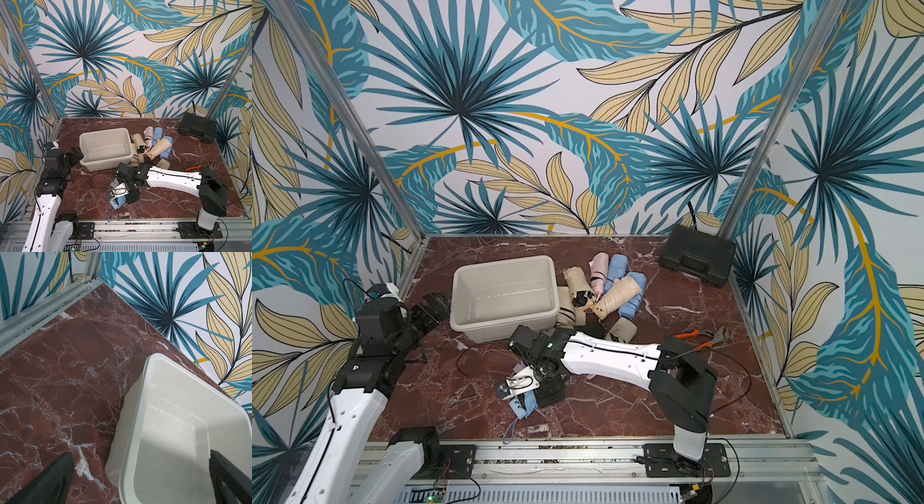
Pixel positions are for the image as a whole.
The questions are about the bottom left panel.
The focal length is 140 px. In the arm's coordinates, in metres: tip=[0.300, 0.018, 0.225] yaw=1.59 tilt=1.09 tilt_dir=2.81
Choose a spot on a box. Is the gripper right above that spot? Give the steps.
Box: at (178, 387)
Going straight down, the gripper lands at: (73, 461)
Error right in the image: about 0.163 m
Error up in the image: about 0.131 m
Image right, in the arm's axes = (cos(yaw), sin(yaw)) = (cos(1.59), sin(1.59)) = (-0.019, 1.000)
Image up, in the arm's axes = (-sin(yaw), cos(yaw)) = (-1.000, -0.019)
Move = error right * image right + error up * image up = 0.163 * (-0.019, 1.000) + 0.131 * (-1.000, -0.019) = (-0.134, 0.161) m
Goal = tip + move = (0.300, 0.018) + (-0.134, 0.161) = (0.166, 0.179) m
Length of the move = sqrt((-0.134)^2 + 0.161^2) = 0.209 m
Lined up (within 0.02 m)? 0.209 >= 0.02, so no
